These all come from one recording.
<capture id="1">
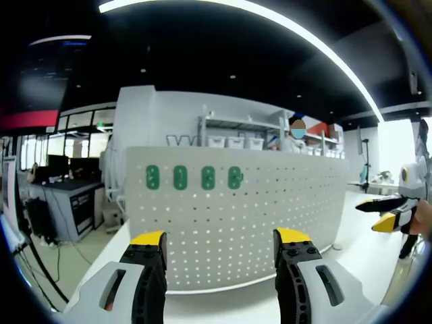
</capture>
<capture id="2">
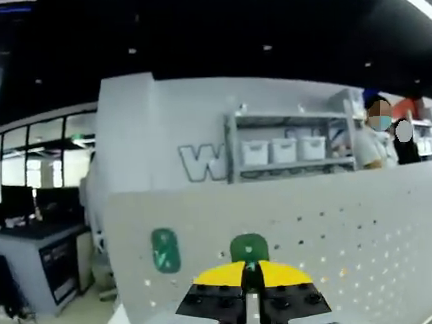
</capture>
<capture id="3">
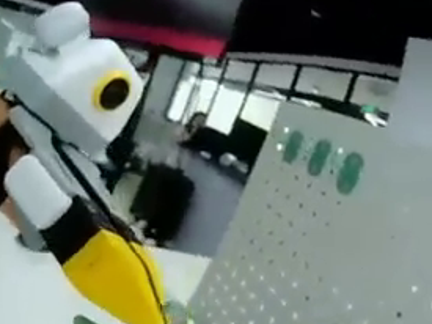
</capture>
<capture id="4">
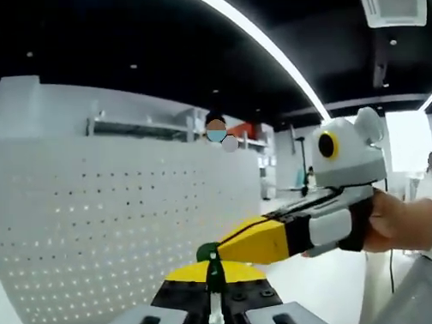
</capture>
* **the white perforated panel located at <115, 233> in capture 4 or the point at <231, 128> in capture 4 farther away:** The point at <231, 128> in capture 4.
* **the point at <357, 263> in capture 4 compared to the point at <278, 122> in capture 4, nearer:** The point at <357, 263> in capture 4.
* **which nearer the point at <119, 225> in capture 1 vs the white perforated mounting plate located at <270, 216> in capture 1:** The white perforated mounting plate located at <270, 216> in capture 1.
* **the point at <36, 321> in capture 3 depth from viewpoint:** 334 mm.
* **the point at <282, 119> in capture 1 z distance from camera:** 2495 mm.
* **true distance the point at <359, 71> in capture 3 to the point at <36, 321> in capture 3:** 4336 mm.
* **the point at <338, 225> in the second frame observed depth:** 189 mm.
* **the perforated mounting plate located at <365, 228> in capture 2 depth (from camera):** 190 mm.
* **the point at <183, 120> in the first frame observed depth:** 2644 mm.
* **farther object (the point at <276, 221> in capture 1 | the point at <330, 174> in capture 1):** The point at <330, 174> in capture 1.
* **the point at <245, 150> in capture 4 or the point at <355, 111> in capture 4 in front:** The point at <245, 150> in capture 4.
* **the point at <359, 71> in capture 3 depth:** 3886 mm.
